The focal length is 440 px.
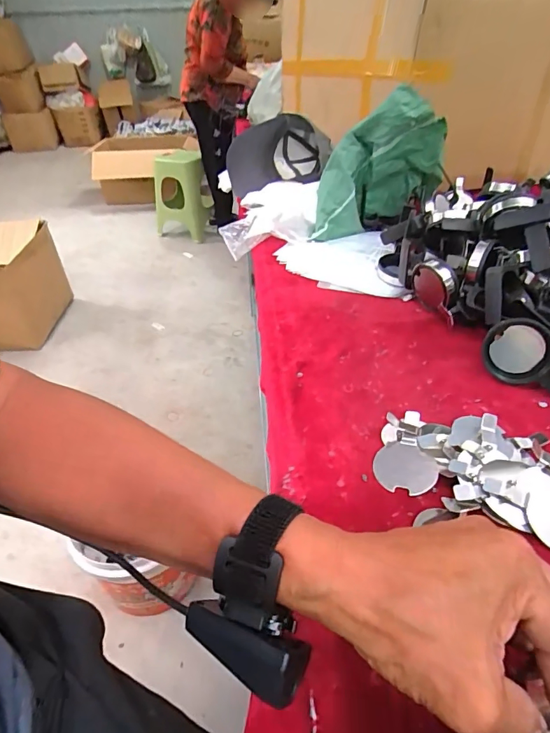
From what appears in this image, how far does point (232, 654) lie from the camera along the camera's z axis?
0.234 m

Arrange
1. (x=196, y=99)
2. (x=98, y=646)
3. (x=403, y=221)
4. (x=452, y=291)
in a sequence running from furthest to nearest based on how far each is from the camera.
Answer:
1. (x=196, y=99)
2. (x=403, y=221)
3. (x=452, y=291)
4. (x=98, y=646)

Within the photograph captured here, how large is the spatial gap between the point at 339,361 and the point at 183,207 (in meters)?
2.135

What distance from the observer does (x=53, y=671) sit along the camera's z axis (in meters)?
0.335

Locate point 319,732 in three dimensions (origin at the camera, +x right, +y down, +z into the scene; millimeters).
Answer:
(25, 208, 248)

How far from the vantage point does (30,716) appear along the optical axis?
12.36 inches

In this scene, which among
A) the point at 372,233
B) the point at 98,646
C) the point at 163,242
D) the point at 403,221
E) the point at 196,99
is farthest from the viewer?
the point at 163,242

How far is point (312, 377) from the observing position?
482mm

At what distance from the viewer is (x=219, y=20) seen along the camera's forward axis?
1.721 m

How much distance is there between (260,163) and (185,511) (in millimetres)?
1052

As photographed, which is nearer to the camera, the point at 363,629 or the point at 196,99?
the point at 363,629

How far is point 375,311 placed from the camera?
1.974ft

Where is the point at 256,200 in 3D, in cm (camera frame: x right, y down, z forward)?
(-3.9, -34.0, 89.7)

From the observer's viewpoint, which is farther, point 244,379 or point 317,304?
point 244,379

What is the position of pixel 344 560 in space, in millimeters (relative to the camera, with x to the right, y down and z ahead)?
(34, 95, 215)

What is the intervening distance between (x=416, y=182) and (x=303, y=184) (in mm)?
245

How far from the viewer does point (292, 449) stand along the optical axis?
1.341 ft

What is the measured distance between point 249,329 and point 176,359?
359mm

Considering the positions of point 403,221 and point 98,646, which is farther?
point 403,221

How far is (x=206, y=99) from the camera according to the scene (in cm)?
197.7

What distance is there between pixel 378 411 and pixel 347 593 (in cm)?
25.8

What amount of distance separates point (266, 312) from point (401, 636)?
0.452 m

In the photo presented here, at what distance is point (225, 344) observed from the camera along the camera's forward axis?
5.506 feet
